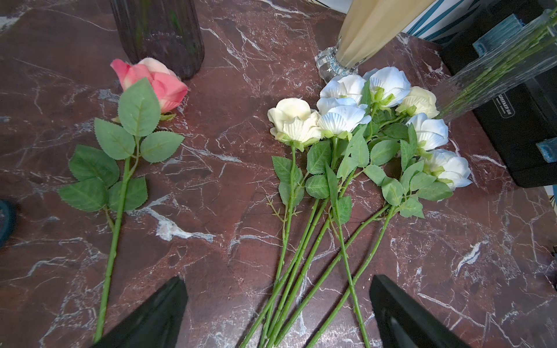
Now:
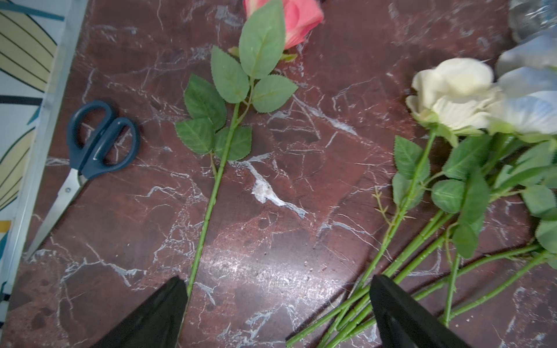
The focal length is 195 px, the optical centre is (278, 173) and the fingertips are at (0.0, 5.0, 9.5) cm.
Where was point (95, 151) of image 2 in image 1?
out of view
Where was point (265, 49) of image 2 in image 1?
[144, 113]
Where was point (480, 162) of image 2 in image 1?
[329, 159]
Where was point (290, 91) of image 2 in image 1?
[178, 141]
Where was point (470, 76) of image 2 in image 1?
[297, 107]
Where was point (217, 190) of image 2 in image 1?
[117, 243]
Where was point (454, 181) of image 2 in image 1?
[317, 175]
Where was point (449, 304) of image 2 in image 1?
[348, 271]
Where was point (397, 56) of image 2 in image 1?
[257, 104]
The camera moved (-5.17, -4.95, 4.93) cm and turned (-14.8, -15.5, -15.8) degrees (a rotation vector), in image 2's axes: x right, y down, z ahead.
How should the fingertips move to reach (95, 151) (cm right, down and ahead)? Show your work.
Match in image 1: out of view, so can't triangulate
Depth by eye ≈ 19.3 cm
Right of the camera ≈ -18.2 cm
Down from the camera ≈ -2.0 cm
From the fingertips = (right, down, depth) - fingertips = (-18.2, -2.0, 19.3) - (0.0, 5.0, 9.5) = (-18.2, -7.0, 9.8) cm
Between the fingers? no
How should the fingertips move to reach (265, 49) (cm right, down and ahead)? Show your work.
Match in image 1: (144, 113)
Lens distortion: small
Without the rotation = (144, 113) rotated by (14.8, 15.5, 15.8) degrees = (225, 35)
Shift in x = 225 - 265 = -40 px
Pixels from centre = 225 - 278 = -53 px
Depth = (focal length · move right - pixels from centre · move ahead) / shift = (195 · (-5.17) - (-53) · 4.93) / (-40) = (-1008.15 - (-261.29)) / (-40) = -746.86 / (-40) = 18.7 cm
Right of the camera ≈ -1.2 cm
Down from the camera ≈ -11.1 cm
From the fingertips = (right, down, depth) - fingertips = (-1.2, -11.1, 18.7) - (0.0, 5.0, 9.5) = (-1.2, -16.1, 9.2) cm
Between the fingers? no
